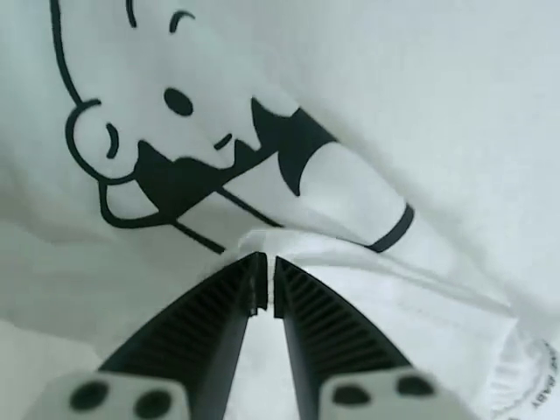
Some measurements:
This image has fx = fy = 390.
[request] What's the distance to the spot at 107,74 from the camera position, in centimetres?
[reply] 13 centimetres.
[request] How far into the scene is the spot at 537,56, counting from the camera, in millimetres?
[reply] 130 millimetres.
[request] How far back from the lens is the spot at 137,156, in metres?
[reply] 0.14 metres.
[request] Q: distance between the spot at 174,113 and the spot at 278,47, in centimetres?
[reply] 4 centimetres.
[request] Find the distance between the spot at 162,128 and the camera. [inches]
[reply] 5 inches.
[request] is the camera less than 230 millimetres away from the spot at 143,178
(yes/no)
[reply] Yes.
